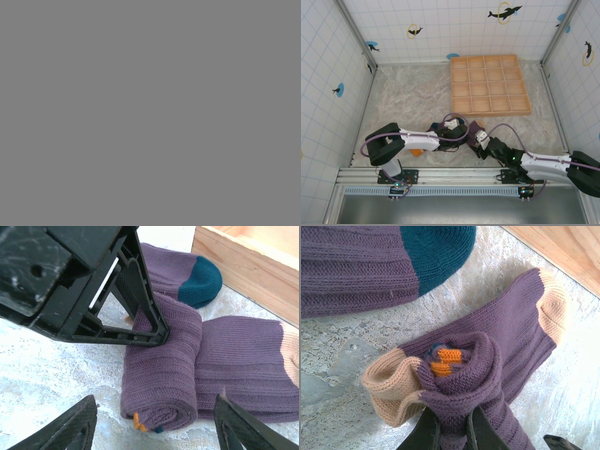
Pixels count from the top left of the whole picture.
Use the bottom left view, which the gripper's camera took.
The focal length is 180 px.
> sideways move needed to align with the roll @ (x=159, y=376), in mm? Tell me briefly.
3 millimetres right.
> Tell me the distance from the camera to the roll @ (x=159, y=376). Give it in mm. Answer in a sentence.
The camera is 121 millimetres from the roll @ (x=159, y=376).
